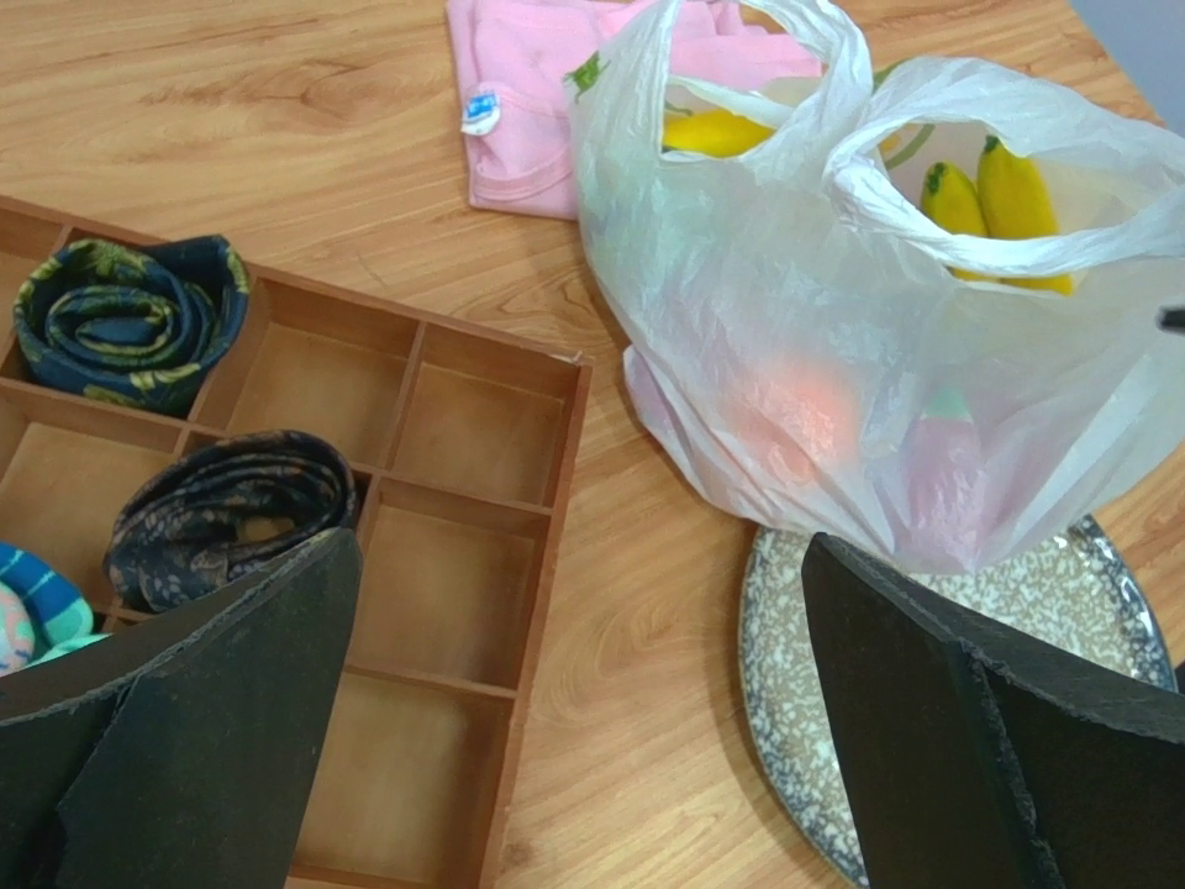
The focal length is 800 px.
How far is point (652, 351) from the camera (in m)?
0.417
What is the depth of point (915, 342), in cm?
38.5
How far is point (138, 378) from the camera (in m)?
0.338
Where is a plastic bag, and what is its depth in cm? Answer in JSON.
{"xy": [895, 352], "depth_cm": 38.7}
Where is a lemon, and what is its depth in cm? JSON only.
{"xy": [717, 133], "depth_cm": 42.5}
